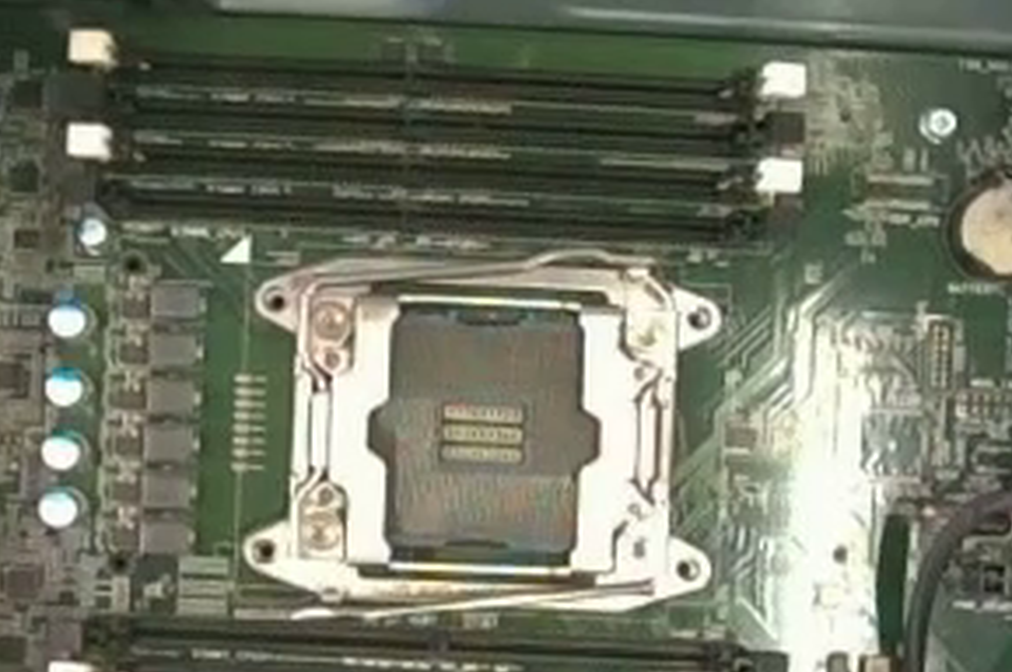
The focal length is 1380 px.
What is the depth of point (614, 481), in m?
0.309
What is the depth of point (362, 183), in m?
0.312
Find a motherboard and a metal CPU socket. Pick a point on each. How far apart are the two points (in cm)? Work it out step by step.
Motherboard: at (355, 474), depth: about 30.9 cm
Metal CPU socket: at (484, 411), depth: about 31.0 cm
Gap across the image: about 3.2 cm
Depth gap = 31.0 - 30.9 = 0.1 cm
Total distance = sqrt(gap across the image^2 + depth gap^2) = sqrt(3.2^2 + 0.1^2) = 3.2 cm
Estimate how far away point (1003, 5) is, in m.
0.289
